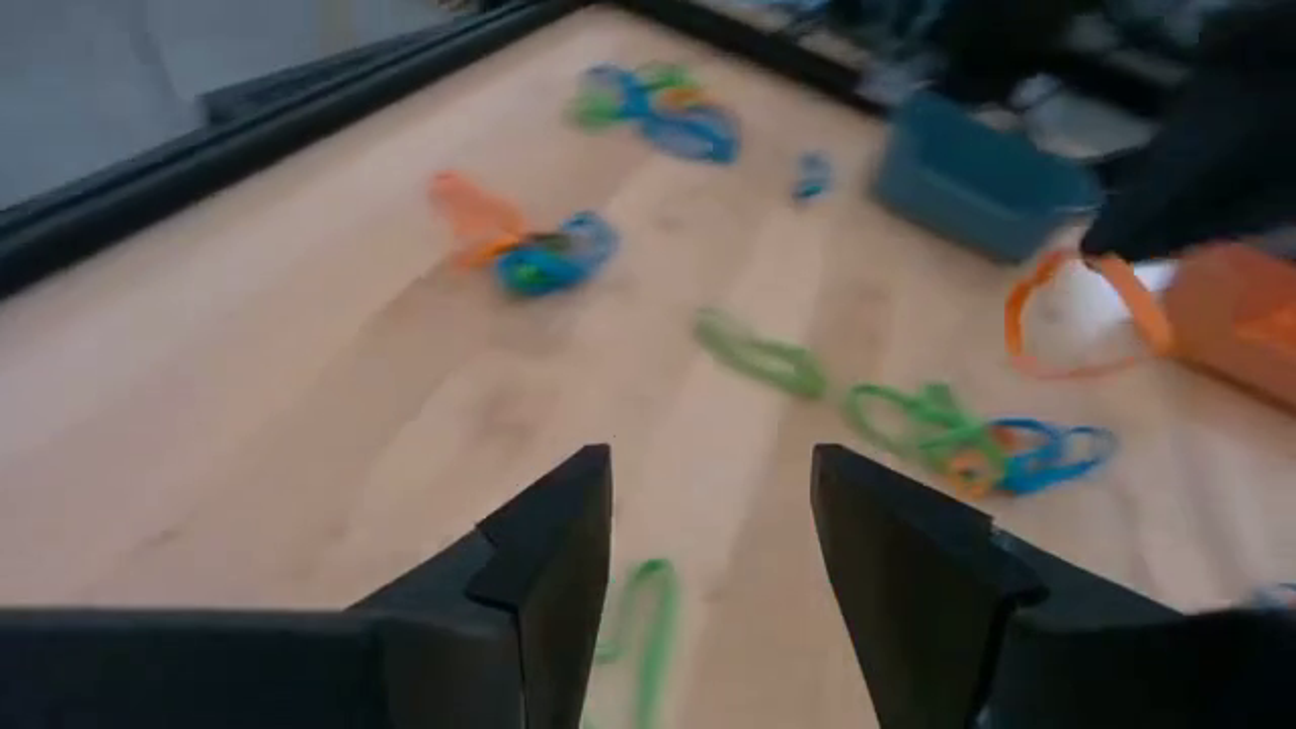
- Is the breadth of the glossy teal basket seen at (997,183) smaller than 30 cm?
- yep
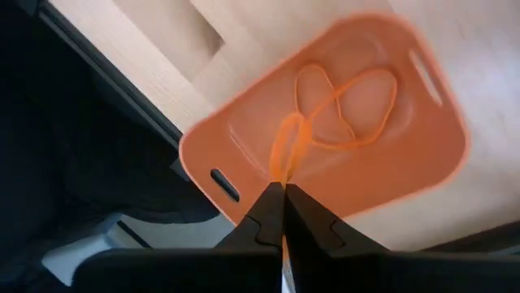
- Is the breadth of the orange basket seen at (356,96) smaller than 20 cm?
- yep
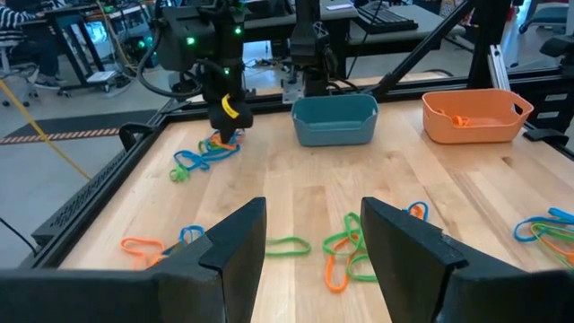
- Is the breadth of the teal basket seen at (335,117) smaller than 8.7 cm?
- nope
